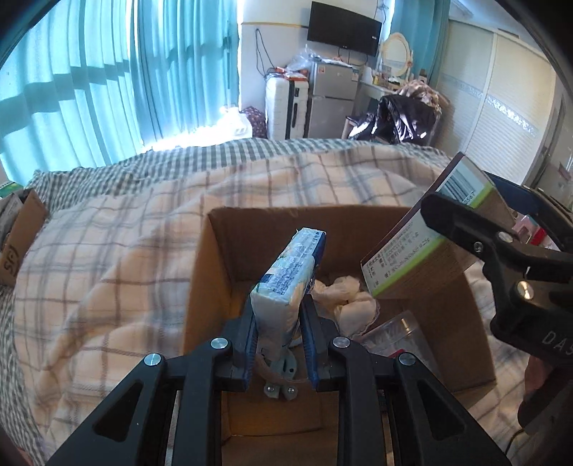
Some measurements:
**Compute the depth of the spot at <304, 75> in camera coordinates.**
1357 mm

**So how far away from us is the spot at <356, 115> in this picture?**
1673 mm

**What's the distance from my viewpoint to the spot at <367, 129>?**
1068 mm

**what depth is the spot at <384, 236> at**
208 mm

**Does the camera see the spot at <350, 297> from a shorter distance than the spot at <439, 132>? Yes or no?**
yes

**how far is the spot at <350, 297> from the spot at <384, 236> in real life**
72 mm

